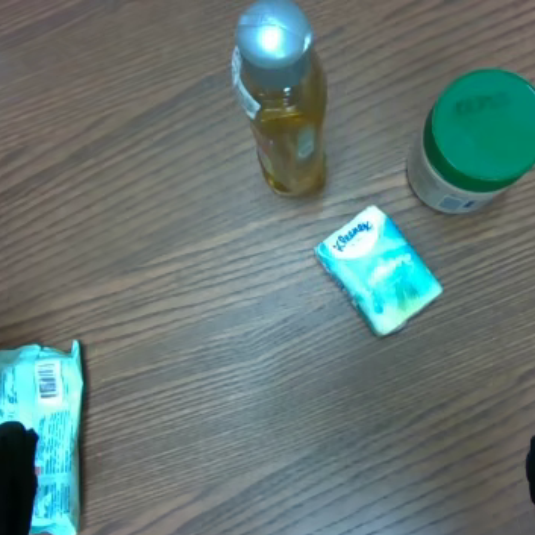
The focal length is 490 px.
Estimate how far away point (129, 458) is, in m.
0.34
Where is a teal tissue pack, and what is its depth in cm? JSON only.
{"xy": [370, 259], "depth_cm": 32.1}
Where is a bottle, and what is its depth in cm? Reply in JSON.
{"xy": [276, 67], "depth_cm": 20.3}
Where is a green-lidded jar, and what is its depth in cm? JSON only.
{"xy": [482, 143], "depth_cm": 26.9}
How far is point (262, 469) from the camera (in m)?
0.34
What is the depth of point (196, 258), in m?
0.36
